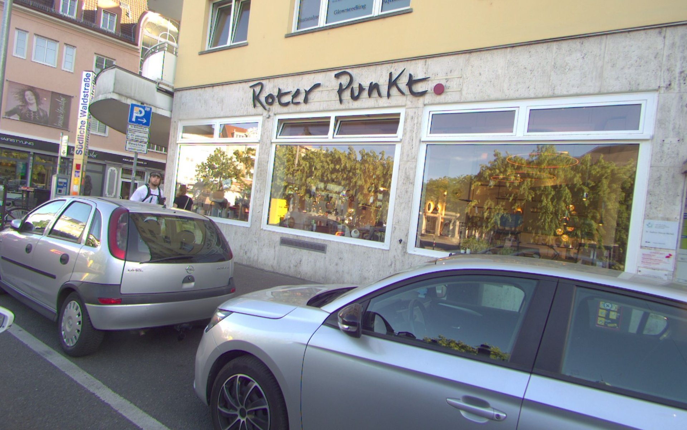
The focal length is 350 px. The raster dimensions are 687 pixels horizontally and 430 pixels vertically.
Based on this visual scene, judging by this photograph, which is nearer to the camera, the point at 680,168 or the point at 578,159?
the point at 680,168

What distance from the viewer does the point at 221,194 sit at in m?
9.70

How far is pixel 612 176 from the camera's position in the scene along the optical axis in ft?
28.7

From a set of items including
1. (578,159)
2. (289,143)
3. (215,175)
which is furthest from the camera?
(215,175)

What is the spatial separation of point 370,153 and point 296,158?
5844 mm

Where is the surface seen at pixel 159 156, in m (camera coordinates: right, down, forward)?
(-13.53, -4.81, 25.73)

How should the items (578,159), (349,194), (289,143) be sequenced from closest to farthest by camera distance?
(578,159)
(289,143)
(349,194)

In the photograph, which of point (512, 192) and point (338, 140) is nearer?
point (338, 140)

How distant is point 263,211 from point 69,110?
22090 mm

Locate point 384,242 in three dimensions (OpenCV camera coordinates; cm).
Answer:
(78, 34, 695)

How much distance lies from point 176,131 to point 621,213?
35.8 ft

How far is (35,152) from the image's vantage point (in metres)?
21.6

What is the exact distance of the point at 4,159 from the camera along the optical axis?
68.7 feet

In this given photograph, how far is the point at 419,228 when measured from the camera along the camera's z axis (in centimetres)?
647

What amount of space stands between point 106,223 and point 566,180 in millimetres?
13609

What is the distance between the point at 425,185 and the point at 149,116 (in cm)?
598

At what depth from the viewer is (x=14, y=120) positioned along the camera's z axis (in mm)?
20877

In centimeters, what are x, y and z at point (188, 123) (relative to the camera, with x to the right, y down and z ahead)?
(-438, -272, 987)

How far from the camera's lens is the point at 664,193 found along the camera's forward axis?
4.66m

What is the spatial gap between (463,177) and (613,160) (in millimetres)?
3877

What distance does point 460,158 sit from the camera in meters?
11.4

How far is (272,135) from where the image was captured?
27.0ft

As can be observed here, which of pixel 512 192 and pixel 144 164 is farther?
pixel 144 164
